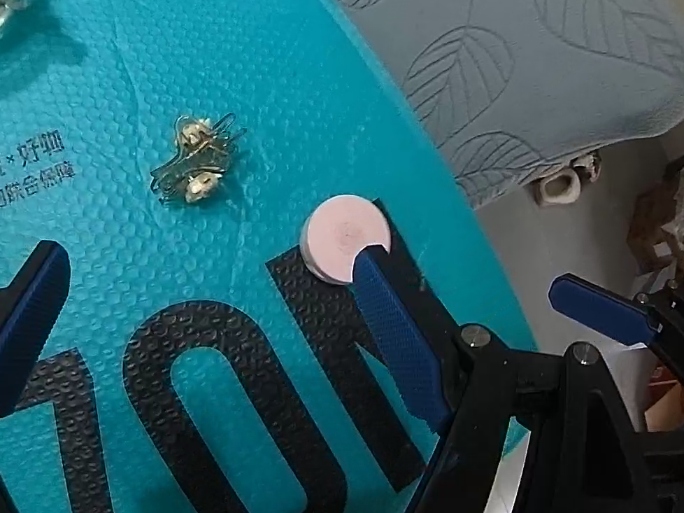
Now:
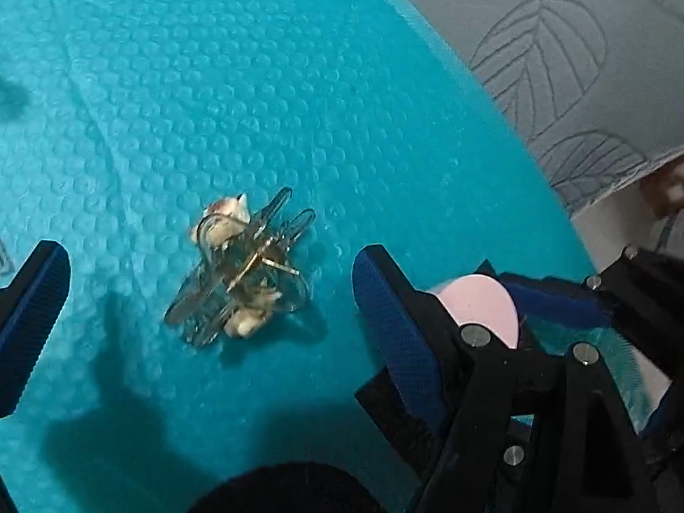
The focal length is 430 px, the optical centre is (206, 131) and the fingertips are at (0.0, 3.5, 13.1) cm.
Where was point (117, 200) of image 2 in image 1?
[134, 117]
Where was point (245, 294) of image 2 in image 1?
[198, 168]
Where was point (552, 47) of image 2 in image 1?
[470, 65]
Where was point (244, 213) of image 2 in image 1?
[206, 127]
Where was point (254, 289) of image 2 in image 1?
[204, 166]
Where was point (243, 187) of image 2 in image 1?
[211, 120]
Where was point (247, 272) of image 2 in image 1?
[199, 151]
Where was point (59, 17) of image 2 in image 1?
[112, 6]
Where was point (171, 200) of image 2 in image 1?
[166, 121]
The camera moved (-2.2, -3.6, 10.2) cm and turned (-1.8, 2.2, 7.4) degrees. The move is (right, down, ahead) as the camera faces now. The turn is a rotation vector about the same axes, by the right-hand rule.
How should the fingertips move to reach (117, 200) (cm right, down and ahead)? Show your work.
Match in image 1: (134, 117)
Lens distortion: small
With the camera's turn undone = (134, 117) rotated by (1.8, -2.2, -7.4) degrees = (115, 114)
Parallax in y = 114 - 200 = -86 px
Pixels from centre = 114 - 131 = -17 px
Depth = (focal length * move down - pixels from centre * move ahead) / parallax = (430 * (-3.6) - (-17) * 10.2) / (-86) = (-1548 - (-173.4)) / (-86) = -1374.6 / (-86) = 16.0 cm
Right of the camera = (x - centre x) * depth / focal length = (117 - 206) * 16.0 / 430 = -3.3 cm
Down from the camera = (y - centre y) * depth / focal length = (200 - 131) * 16.0 / 430 = 2.6 cm
From the fingertips = (right, down, depth) - fingertips = (-3.3, 2.6, 16.0) - (0.0, 3.5, 13.1) = (-3.3, -0.9, 2.9) cm
If I closed now, would that point be between the fingertips? no
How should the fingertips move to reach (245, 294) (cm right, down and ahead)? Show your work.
Match in image 1: (198, 168)
Lens distortion: small
With the camera's turn undone = (198, 168) rotated by (1.8, -2.2, -7.4) degrees = (186, 156)
Parallax in y = 156 - 294 = -138 px
Pixels from centre = 156 - 131 = 25 px
Depth = (focal length * move down - pixels from centre * move ahead) / parallax = (430 * (-3.6) - 25 * 10.2) / (-138) = (-1548 - 255) / (-138) = -1803 / (-138) = 13.1 cm
Right of the camera ~ 1.2 cm
Down from the camera ~ 5.2 cm
From the fingertips = (right, down, depth) - fingertips = (1.2, 5.2, 13.1) - (0.0, 3.5, 13.1) = (1.2, 1.7, 0.0) cm
If I closed now, would that point be between the fingertips? maybe
